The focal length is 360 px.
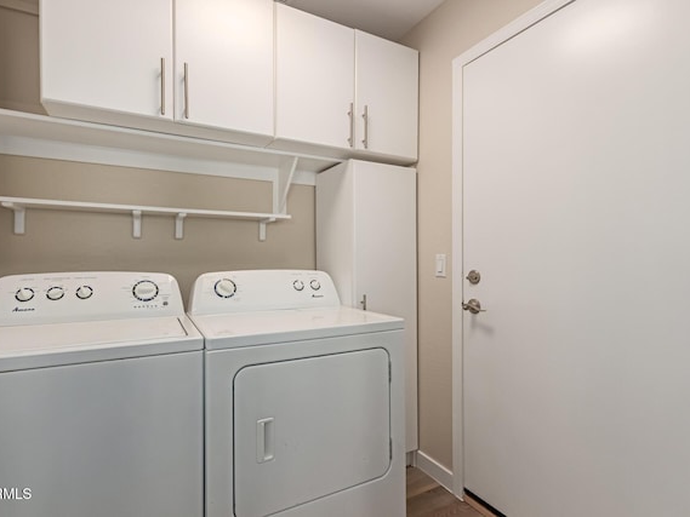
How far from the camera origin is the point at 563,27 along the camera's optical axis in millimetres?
1388

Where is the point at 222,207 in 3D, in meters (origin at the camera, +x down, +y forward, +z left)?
(-0.27, 1.89, 0.65)

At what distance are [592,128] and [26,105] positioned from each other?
226 cm

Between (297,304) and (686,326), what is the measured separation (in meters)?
1.42

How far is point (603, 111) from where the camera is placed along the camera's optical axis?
1.28 m

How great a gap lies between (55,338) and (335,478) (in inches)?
40.6

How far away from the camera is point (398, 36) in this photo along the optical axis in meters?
2.23

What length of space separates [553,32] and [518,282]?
3.27 feet

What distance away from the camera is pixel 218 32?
1485 mm

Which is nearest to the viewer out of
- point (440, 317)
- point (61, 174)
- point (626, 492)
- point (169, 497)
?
point (169, 497)

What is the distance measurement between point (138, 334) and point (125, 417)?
0.79ft

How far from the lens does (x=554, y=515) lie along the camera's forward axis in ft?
4.70

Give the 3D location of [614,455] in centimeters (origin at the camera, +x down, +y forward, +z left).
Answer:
(68, 126, -92)

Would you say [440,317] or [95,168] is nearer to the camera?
[95,168]

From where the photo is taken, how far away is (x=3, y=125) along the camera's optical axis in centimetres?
134

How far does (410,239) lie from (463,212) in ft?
1.17

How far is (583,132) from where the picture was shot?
1.33 metres

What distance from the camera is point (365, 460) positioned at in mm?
1360

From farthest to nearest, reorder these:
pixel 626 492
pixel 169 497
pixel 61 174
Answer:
pixel 61 174 > pixel 626 492 > pixel 169 497

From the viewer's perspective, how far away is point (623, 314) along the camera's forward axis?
48.5 inches

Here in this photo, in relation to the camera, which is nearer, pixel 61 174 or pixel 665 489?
pixel 665 489

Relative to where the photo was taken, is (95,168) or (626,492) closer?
(626,492)

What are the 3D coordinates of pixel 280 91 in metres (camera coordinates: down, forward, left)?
(-0.77, 1.64, 0.30)
